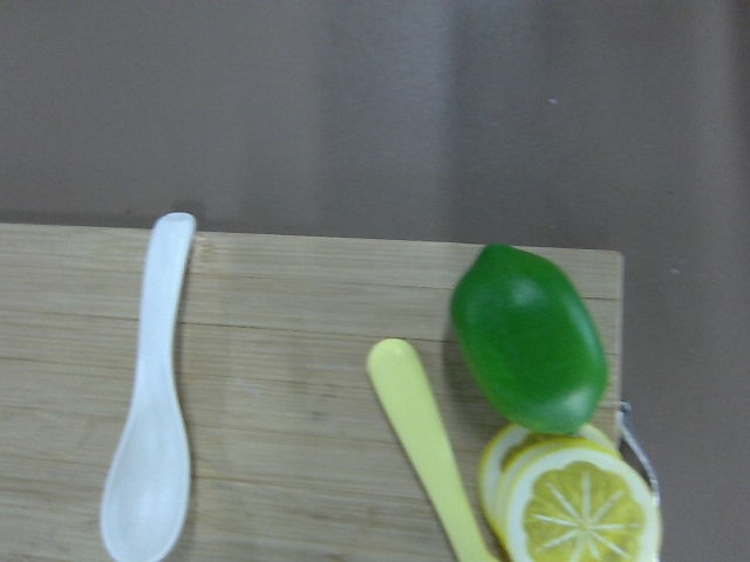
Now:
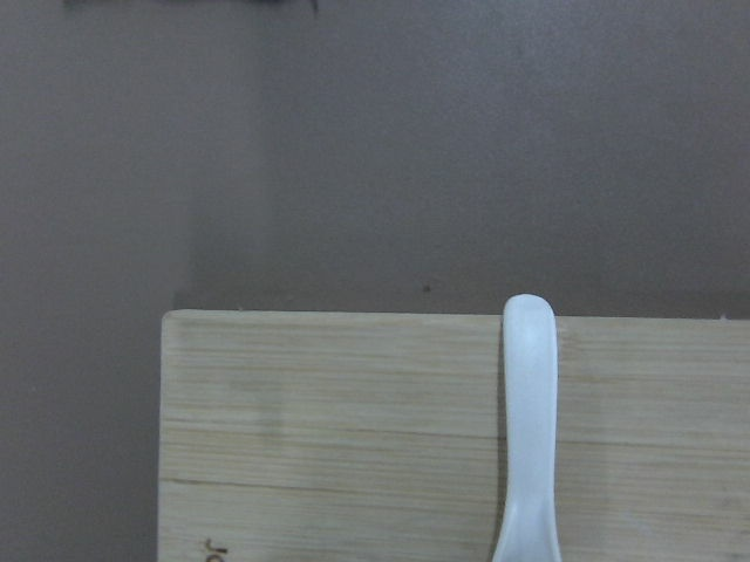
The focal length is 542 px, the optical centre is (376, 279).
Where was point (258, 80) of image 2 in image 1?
[15, 45]
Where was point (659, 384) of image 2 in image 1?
[268, 281]
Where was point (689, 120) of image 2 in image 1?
[325, 85]
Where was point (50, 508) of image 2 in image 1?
out of view
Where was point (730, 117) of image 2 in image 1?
[354, 84]
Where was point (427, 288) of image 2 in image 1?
[129, 211]
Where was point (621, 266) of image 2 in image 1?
[271, 197]
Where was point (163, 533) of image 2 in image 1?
out of view
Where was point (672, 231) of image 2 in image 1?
[308, 170]
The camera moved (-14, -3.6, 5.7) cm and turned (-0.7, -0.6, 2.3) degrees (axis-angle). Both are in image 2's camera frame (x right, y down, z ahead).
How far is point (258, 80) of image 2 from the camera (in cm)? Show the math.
In image 1: (15, 45)
Lens distortion: small
Corrected for the turn = (15, 45) rotated by (0.7, 0.6, -2.3) degrees = (12, 53)
Shift in x = 12 - 258 = -246 px
Pixels from centre = 12 - 376 = -364 px
Depth = (focal length * move right - pixels from centre * move ahead) / shift = (542 * (-14) - (-364) * 5.7) / (-246) = (-7588 - (-2074.8)) / (-246) = -5513.2 / (-246) = 22.4 cm
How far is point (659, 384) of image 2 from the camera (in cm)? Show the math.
In image 1: (268, 281)
Lens distortion: small
Corrected for the turn = (268, 281) rotated by (0.7, 0.6, -2.3) degrees = (274, 279)
Shift in x = 274 - 659 = -385 px
Pixels from centre = 274 - 376 = -102 px
Depth = (focal length * move right - pixels from centre * move ahead) / shift = (542 * (-14) - (-102) * 5.7) / (-385) = (-7588 - (-581.4)) / (-385) = -7006.6 / (-385) = 18.2 cm
